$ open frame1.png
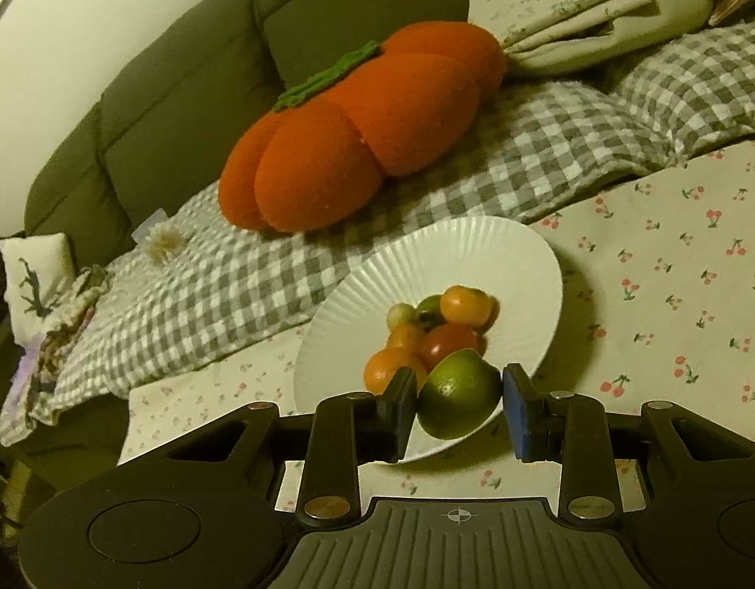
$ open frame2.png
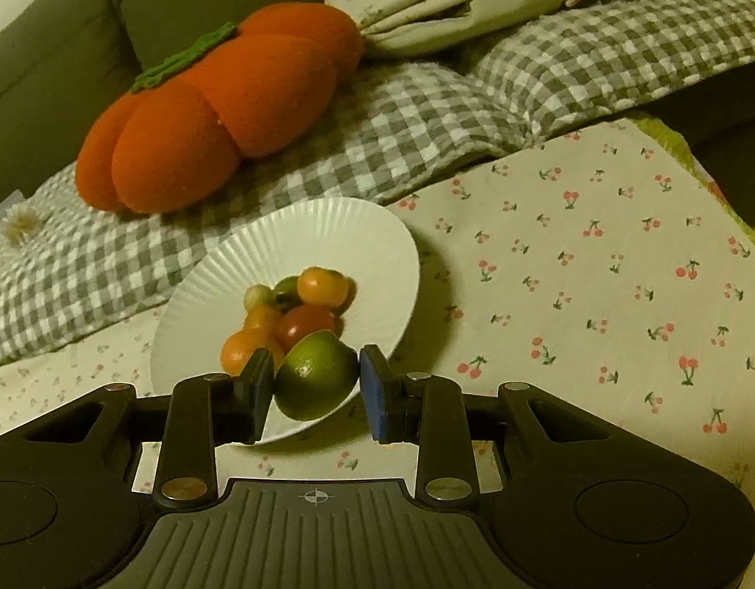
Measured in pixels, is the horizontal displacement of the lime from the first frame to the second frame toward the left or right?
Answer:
Left
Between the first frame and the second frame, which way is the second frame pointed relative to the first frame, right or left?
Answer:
Right
